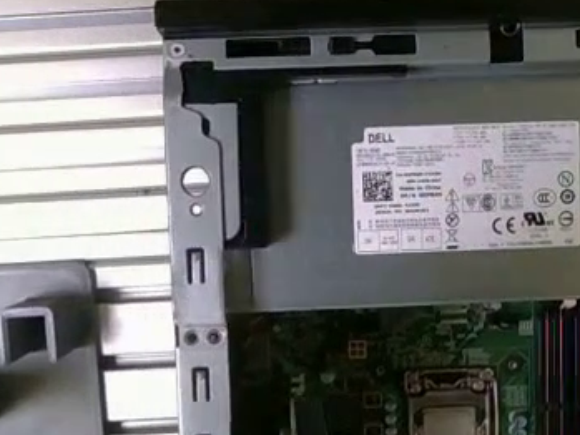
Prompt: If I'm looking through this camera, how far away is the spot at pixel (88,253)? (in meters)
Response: I'd say 0.373 m.

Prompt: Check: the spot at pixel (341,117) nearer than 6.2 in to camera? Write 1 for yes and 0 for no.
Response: 0

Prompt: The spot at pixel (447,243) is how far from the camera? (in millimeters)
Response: The depth is 225 mm.

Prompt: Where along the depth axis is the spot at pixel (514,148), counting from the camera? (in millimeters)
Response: That's 226 mm.

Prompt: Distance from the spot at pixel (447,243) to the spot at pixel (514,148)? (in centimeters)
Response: Best guess: 3.9 cm.

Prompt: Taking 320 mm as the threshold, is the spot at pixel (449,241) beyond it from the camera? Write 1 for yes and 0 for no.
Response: 0

